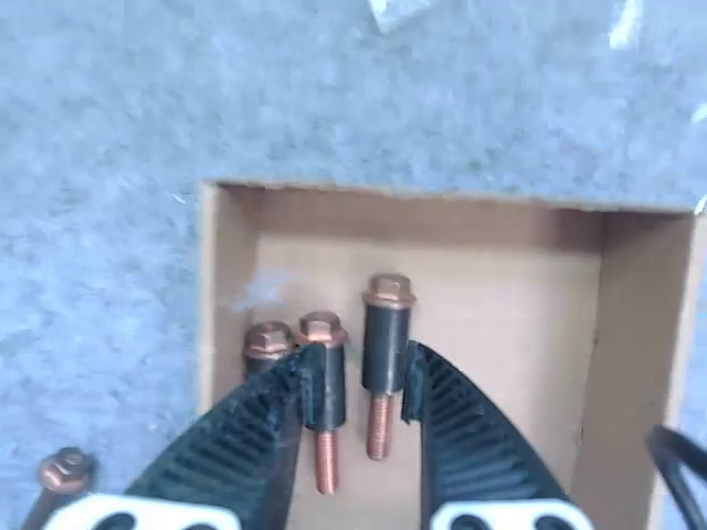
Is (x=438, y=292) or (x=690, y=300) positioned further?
(x=438, y=292)

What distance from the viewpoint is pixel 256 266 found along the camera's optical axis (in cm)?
19.8

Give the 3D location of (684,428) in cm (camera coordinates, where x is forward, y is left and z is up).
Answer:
(21.5, -13.7, -7.0)

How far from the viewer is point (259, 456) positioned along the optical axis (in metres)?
0.089

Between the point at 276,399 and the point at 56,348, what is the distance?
146 mm

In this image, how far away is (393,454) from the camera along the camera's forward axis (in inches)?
8.37

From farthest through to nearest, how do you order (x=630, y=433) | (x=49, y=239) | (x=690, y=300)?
(x=49, y=239), (x=630, y=433), (x=690, y=300)

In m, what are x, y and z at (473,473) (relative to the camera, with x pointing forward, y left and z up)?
(0.085, -0.018, -0.035)

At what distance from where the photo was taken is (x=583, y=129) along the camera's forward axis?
19.3cm

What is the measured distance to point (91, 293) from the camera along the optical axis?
0.201 m

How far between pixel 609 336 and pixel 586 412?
0.037 m

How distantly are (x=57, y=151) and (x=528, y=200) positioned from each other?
17.5cm

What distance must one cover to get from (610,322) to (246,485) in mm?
159

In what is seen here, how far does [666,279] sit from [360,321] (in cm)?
10.9

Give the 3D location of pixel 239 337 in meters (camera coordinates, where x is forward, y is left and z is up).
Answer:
(0.180, 0.046, -0.026)

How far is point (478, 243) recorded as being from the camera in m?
0.198

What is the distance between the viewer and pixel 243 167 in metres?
0.194

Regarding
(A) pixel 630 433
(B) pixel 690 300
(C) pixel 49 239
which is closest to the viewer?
(B) pixel 690 300

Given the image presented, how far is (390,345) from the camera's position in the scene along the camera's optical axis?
18.6 cm

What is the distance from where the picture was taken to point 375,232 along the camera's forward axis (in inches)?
7.74

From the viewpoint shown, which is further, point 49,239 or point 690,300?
point 49,239

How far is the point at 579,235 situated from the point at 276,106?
0.420 ft
